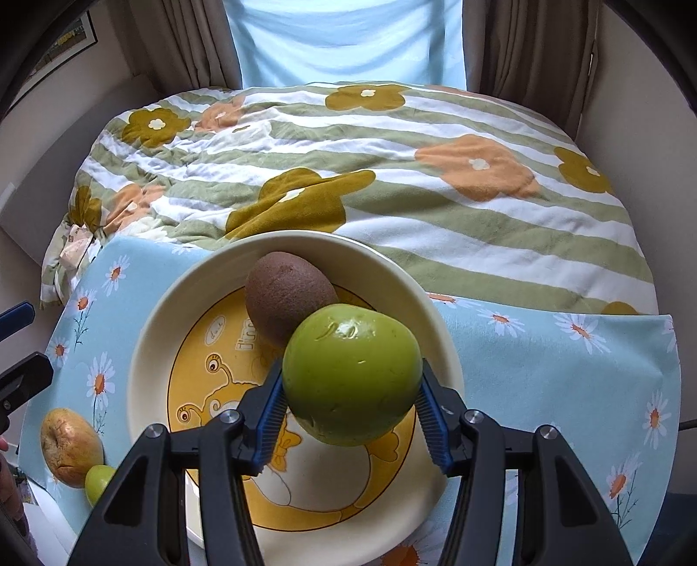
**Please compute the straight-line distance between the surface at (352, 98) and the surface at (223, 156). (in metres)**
Somewhere around 0.44 metres.

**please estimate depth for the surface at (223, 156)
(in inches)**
Approximately 25 inches.

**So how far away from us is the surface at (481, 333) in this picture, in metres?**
The depth is 0.16 metres.

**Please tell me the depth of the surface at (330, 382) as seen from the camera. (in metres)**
It's roughly 0.08 metres from the lens.

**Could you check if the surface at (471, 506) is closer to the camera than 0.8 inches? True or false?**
false

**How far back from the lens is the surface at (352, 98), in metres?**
Roughly 0.68 metres from the viewpoint.

